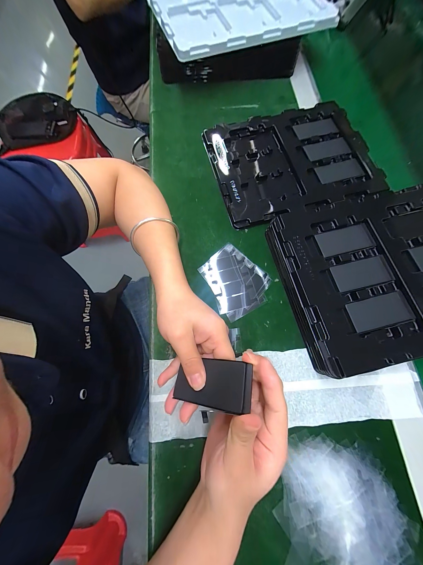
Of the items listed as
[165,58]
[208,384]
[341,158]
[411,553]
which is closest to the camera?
[208,384]

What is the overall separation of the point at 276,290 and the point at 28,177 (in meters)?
0.314

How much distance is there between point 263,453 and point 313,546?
176mm

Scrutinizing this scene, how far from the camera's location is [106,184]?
0.821 ft

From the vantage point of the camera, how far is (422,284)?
0.808ft

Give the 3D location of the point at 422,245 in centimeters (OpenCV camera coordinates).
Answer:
(29.2, -5.1, 26.5)

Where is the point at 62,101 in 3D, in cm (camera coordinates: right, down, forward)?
(-57.4, -69.6, 74.0)

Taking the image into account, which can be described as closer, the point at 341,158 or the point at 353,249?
the point at 353,249

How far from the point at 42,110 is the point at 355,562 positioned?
1.289m

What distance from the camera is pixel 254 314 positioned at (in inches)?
10.89

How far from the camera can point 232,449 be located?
0.147 meters

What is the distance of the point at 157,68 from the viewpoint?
1.349ft

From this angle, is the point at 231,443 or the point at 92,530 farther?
the point at 92,530

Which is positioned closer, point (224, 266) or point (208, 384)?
point (208, 384)

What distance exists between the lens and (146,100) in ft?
2.684

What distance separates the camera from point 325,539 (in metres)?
0.206

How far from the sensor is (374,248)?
0.878ft

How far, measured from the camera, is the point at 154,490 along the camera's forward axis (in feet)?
0.725

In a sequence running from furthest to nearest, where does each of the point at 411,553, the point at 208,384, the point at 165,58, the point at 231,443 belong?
1. the point at 165,58
2. the point at 411,553
3. the point at 208,384
4. the point at 231,443

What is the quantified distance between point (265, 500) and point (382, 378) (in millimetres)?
206

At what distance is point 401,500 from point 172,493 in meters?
0.256

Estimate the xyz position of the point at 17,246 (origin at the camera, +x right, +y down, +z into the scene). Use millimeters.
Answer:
(-175, -32, 173)
